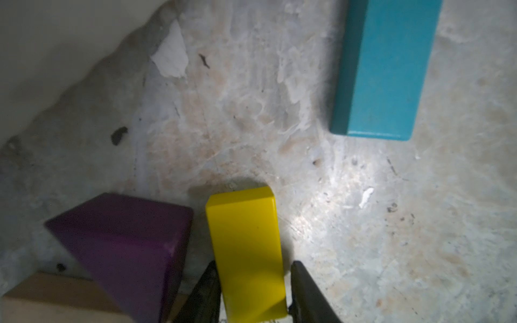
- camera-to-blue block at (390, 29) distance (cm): 7
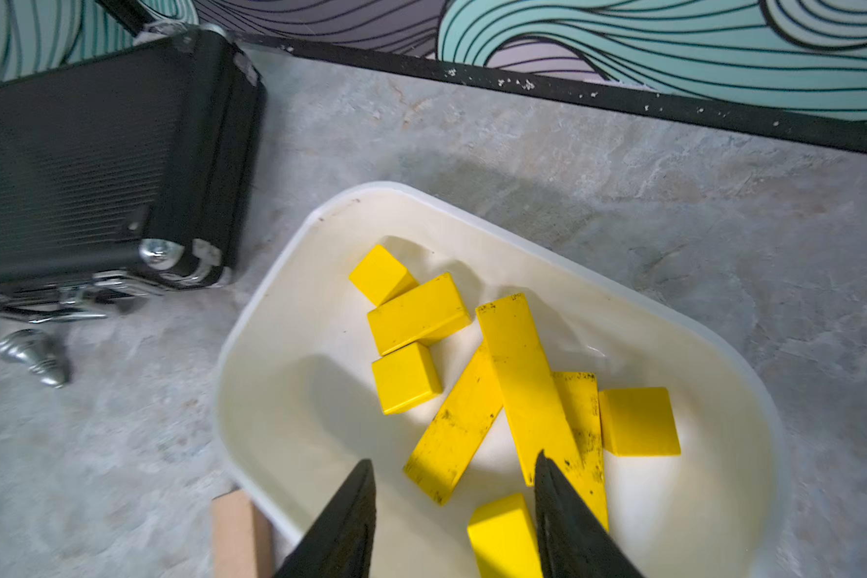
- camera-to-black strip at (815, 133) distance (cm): 22
